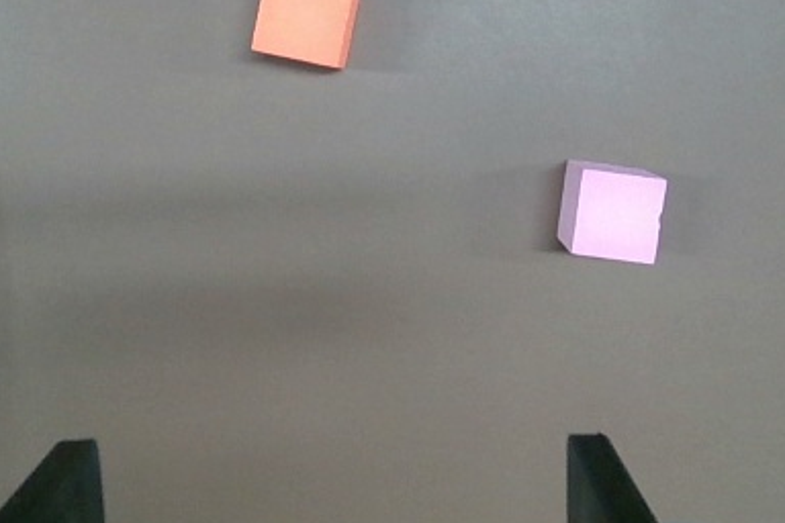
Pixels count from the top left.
1. Where's the orange block at (307, 19) relative to you, gripper frame, all three ways?
Options: 42 millimetres to the left; 110 millimetres down; 398 millimetres forward | 42 millimetres to the left; 110 millimetres up; 398 millimetres forward | 42 millimetres to the right; 110 millimetres down; 398 millimetres forward | 42 millimetres to the right; 110 millimetres up; 398 millimetres forward
42 millimetres to the left; 110 millimetres up; 398 millimetres forward
2. How far does the arm still need to advance before the fingertips are even with the pink block at (612, 211)?
Options: 390 millimetres | 181 millimetres | 844 millimetres
390 millimetres
3. Tell me whether the pink block at (612, 211) is left or right of the end effector.
Options: right | left
right
